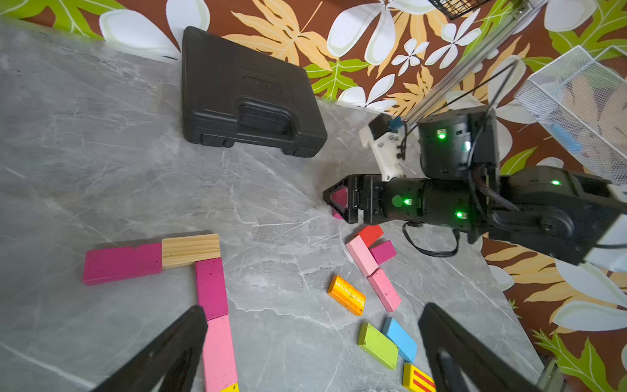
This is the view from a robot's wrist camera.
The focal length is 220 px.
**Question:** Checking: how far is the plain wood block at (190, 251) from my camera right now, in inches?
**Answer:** 10.0 in

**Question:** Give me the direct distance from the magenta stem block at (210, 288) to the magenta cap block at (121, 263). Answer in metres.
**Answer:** 0.088 m

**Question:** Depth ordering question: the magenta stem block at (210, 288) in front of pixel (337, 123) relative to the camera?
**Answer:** yes

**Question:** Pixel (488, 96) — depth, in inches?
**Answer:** 25.2 in

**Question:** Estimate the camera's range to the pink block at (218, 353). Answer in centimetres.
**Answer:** 22.3 cm

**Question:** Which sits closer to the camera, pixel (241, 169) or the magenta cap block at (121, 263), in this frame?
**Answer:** the magenta cap block at (121, 263)

